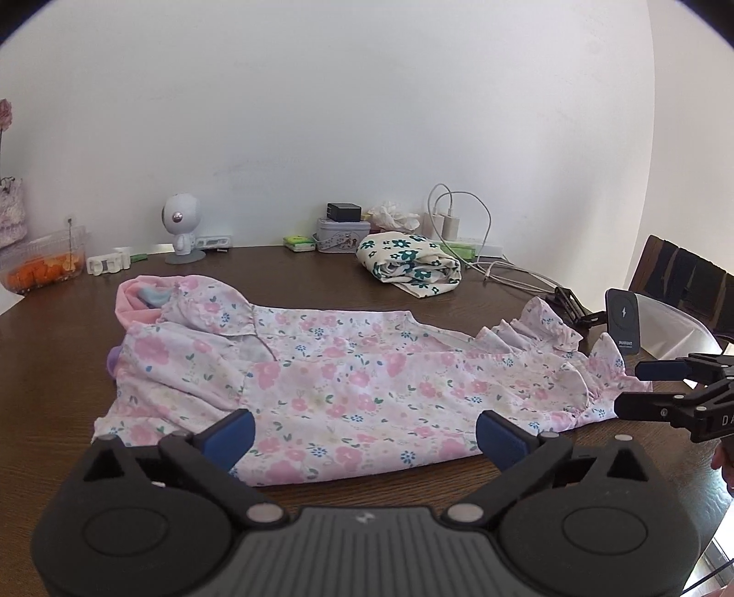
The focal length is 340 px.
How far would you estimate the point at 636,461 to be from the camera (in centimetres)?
6.1

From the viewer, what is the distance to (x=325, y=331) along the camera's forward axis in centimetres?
36.8

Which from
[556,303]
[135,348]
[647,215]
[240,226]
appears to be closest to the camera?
[135,348]

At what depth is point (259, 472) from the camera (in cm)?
20.1

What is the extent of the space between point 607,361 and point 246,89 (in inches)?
30.51

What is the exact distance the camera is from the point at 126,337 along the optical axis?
8.42 inches

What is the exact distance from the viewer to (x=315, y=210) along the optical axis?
0.706 meters

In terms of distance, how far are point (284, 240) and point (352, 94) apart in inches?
14.06

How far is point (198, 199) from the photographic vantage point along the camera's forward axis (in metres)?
0.624

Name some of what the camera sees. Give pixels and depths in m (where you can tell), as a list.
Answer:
- chair (684,280)
- tin (342,234): 0.672 m
- black wireless charger (623,317): 0.368 m

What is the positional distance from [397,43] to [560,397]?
759 mm

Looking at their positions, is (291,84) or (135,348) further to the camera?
(291,84)

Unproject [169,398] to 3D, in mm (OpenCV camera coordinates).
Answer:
(-150, 50, 225)

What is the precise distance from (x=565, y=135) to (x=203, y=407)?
106.2 cm

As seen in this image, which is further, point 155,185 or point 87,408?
point 155,185

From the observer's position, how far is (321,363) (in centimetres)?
29.0

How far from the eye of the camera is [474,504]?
0.061 m

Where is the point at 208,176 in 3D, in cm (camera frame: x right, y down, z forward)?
(-33.2, -32.6, 60.7)
